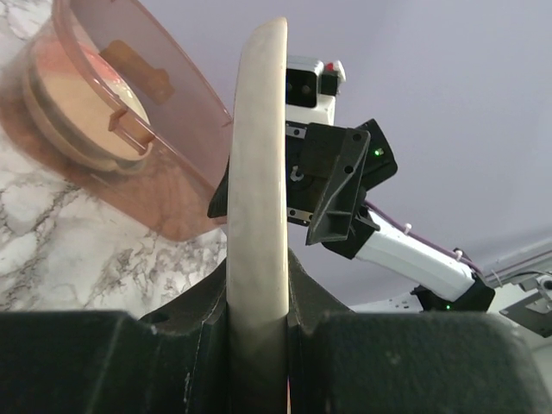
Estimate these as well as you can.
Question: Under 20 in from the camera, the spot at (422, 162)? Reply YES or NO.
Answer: NO.

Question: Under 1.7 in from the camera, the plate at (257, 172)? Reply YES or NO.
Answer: NO.

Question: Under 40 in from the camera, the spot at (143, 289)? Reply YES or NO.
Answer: YES.

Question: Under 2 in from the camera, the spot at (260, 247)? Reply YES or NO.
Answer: NO.

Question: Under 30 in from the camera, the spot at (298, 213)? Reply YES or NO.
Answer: YES.

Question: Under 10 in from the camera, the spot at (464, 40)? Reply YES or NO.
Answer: NO.

